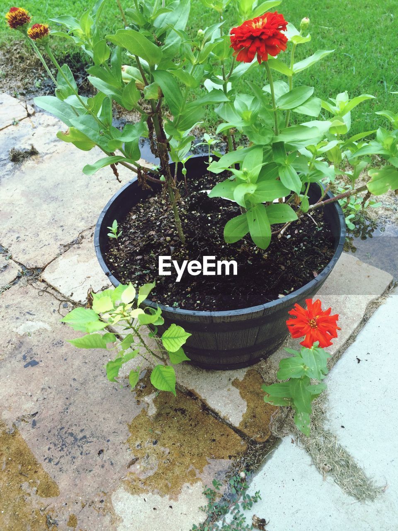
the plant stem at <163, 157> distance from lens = 88.4 cm.
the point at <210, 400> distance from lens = 98.1 cm.
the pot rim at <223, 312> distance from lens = 84.4 cm.
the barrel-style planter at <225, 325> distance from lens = 86.3 cm.
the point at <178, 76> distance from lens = 78.6 cm.
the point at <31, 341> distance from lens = 110.2 cm.
